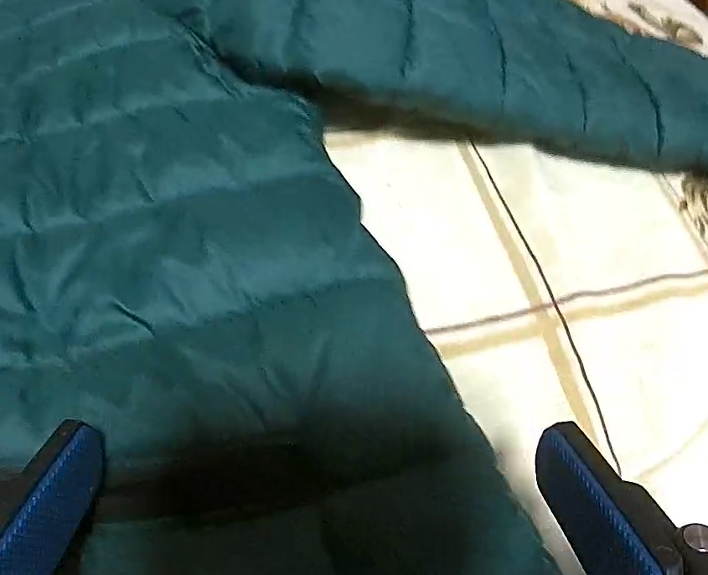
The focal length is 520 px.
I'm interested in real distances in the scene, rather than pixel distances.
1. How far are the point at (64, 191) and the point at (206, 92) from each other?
6.8 centimeters.
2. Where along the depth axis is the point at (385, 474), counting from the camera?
11.2 centimeters.
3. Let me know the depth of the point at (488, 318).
17.0 centimeters.
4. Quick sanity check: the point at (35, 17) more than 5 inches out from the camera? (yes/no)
Yes.
